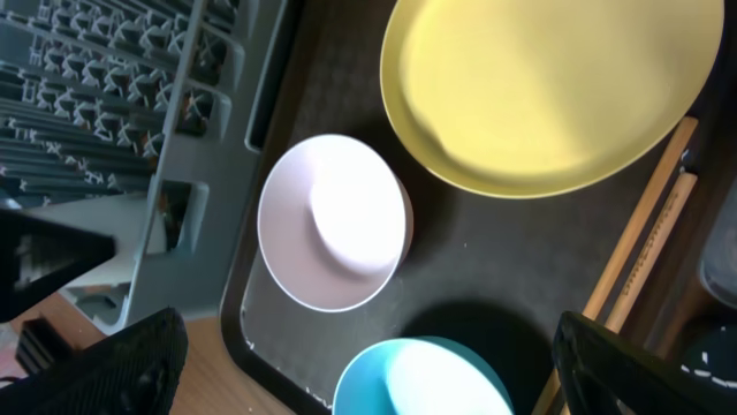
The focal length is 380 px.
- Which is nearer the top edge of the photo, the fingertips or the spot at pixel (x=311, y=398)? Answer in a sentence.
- The fingertips are nearer the top of the photo than the spot at pixel (x=311, y=398).
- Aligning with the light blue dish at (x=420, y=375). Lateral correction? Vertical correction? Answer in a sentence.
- The offset is 3.9 cm to the right and 15.0 cm down.
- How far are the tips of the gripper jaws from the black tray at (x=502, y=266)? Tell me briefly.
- Roughly 17.5 cm.
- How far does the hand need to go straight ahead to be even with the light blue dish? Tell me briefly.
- Estimated 12.1 cm.
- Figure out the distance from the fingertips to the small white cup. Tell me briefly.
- About 21.4 cm from the small white cup.
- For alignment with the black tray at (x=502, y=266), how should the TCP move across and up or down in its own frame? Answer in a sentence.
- Aligning the claw with the black tray at (x=502, y=266) in the end effector's frame takes 8.9 cm to the right and 6.7 cm down.
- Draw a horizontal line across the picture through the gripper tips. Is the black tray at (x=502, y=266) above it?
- Yes.
